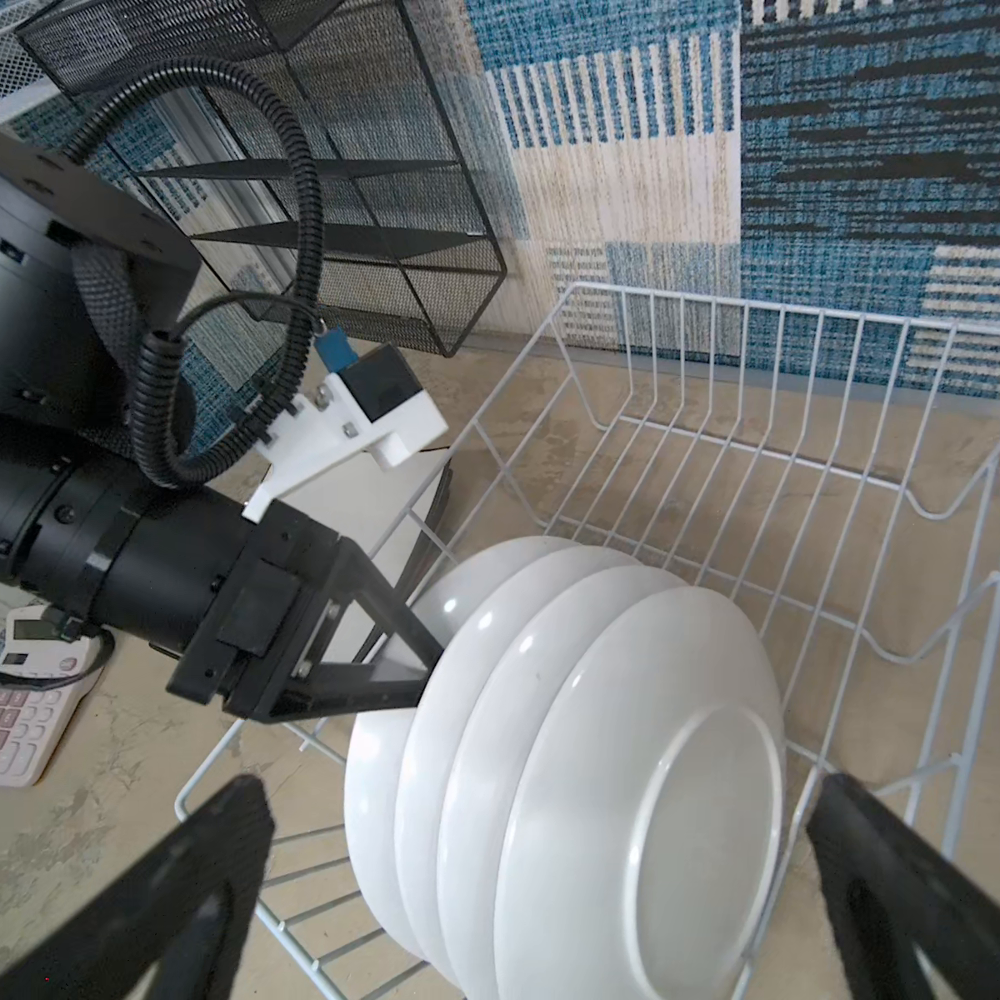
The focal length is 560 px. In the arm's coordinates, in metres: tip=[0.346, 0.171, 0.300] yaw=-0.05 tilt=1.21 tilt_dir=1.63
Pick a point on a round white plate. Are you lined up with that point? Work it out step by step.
Round white plate: pixel (642, 827)
Where the gripper would land if lowered straight down: (648, 926)
Offset right in the image ≈ 0.004 m
Offset up in the image ≈ 0.024 m
Image right, in the arm's axes = (cos(yaw), sin(yaw)) = (cos(-0.05), sin(-0.05)) = (0.999, -0.050)
Image up, in the arm's axes = (-sin(yaw), cos(yaw)) = (0.050, 0.999)
Move = offset right × image right + offset up × image up = 0.004 × (0.999, -0.050) + 0.024 × (0.050, 0.999) = (0.005, 0.024) m
Target = tip + move = (0.346, 0.171) + (0.005, 0.024) = (0.351, 0.195) m
Distance to move = √(0.005² + 0.024²) = 0.025 m
Lined up (within 0.02 m)? 0.025 ≥ 0.02, so no
